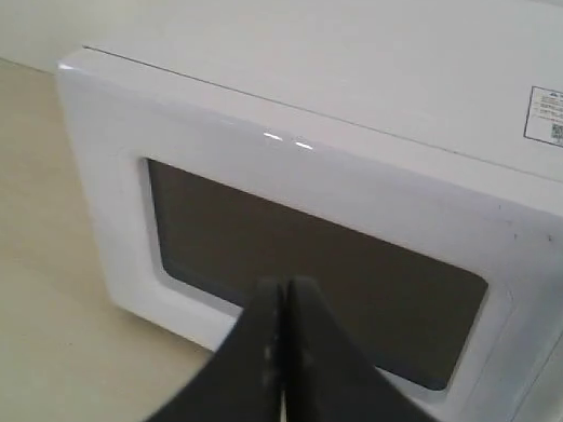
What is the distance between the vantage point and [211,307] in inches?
16.62

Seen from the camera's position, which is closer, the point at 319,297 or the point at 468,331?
the point at 319,297

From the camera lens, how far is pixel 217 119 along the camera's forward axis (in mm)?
301

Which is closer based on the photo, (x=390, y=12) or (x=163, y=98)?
(x=163, y=98)

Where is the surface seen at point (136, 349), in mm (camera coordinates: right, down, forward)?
(-127, 121, 483)

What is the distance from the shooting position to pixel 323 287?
1.151ft

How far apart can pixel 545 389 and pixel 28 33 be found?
0.805 meters

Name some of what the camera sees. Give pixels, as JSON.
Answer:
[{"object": "door window", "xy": [226, 230]}]

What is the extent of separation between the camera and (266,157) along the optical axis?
11.74 inches

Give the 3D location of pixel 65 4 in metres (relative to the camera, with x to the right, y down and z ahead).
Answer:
(-0.296, -0.283, 0.721)

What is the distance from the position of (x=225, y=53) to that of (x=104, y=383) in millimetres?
292

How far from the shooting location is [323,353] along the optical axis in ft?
0.283

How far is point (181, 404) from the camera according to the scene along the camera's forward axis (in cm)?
7.2

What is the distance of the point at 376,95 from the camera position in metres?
0.320

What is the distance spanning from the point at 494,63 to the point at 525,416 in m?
0.222

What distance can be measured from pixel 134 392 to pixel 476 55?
37.5cm

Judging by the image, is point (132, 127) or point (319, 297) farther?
point (132, 127)

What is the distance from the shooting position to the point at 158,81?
324 millimetres
